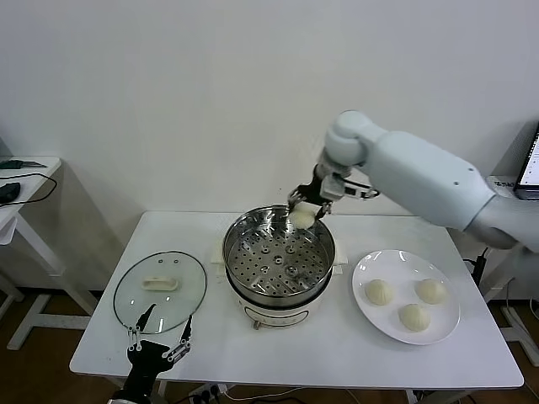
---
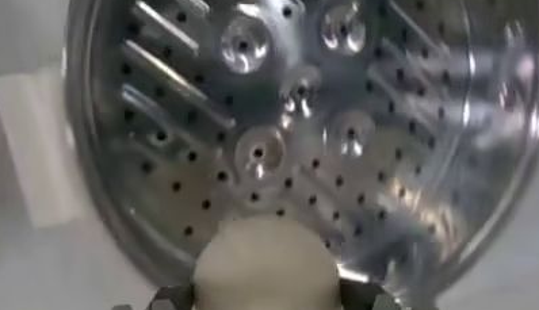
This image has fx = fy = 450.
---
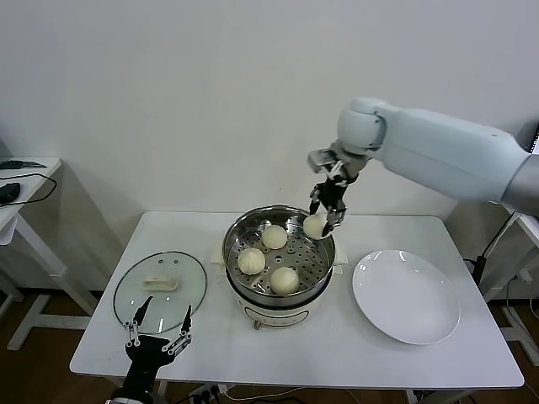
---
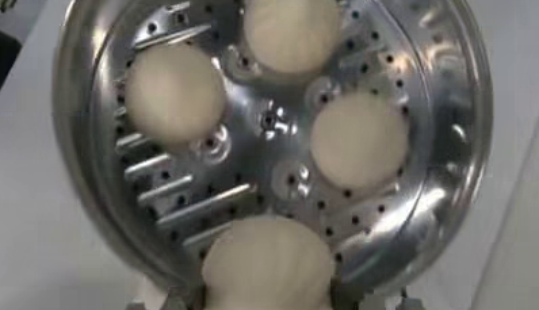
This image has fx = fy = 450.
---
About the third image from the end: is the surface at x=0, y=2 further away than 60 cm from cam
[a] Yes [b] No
[b]
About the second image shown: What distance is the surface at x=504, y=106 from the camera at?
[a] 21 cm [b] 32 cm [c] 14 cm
[b]
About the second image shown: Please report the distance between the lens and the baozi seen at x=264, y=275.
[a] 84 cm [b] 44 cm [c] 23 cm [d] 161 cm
[c]
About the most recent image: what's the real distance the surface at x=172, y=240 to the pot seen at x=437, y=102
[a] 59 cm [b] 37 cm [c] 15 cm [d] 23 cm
[d]
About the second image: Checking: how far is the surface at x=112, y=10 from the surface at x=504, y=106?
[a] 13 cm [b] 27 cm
[b]
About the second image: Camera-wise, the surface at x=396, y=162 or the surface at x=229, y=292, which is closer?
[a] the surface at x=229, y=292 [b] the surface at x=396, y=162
[a]
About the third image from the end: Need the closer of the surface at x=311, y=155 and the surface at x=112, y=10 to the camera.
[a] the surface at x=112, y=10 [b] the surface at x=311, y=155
[a]
